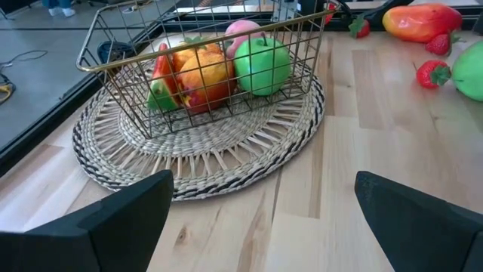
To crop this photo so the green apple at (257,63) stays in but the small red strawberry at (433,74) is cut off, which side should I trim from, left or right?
Right
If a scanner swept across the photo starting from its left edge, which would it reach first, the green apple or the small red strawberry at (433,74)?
The green apple
